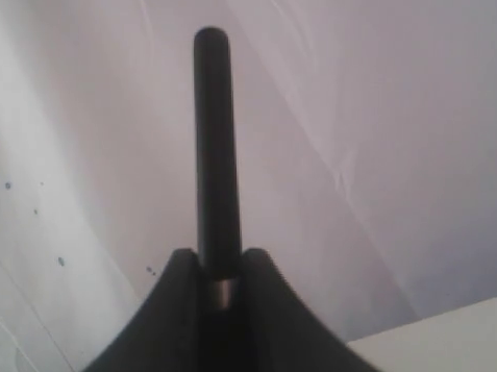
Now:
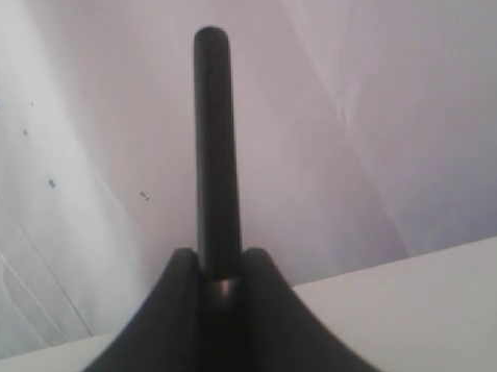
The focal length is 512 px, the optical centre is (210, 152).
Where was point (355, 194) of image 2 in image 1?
[360, 260]
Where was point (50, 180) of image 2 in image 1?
[59, 258]
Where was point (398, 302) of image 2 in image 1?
[405, 371]
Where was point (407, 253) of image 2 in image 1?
[419, 320]
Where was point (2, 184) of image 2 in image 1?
[13, 264]
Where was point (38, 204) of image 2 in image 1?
[48, 282]
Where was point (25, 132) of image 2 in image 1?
[35, 211]
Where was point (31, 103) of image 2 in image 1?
[41, 183]
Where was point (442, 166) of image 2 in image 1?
[442, 228]
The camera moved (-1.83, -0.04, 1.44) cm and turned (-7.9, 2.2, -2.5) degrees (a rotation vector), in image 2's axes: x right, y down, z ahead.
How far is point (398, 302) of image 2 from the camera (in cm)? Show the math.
In image 1: (405, 371)
Lens distortion: small
Without the rotation = (405, 371) rotated by (7.9, -2.2, 2.5) degrees = (367, 297)
Disparity in x = 367 - 398 = -31 px
Pixels from centre = 367 - 210 = 157 px
Depth = (focal length * move right - pixels from centre * move ahead) / disparity = (512 * (-1.83) - 157 * 1.44) / (-31) = (-936.96 - 226.08) / (-31) = -1163.04 / (-31) = 37.5 cm
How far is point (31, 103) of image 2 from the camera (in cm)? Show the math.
In image 1: (41, 183)
Lens distortion: small
Without the rotation = (41, 183) rotated by (7.9, -2.2, 2.5) degrees = (19, 104)
Disparity in x = 19 - 31 = -12 px
Pixels from centre = 19 - 210 = -191 px
Depth = (focal length * move right - pixels from centre * move ahead) / disparity = (512 * (-1.83) - (-191) * 1.44) / (-12) = (-936.96 - (-275.04)) / (-12) = -661.92 / (-12) = 55.2 cm
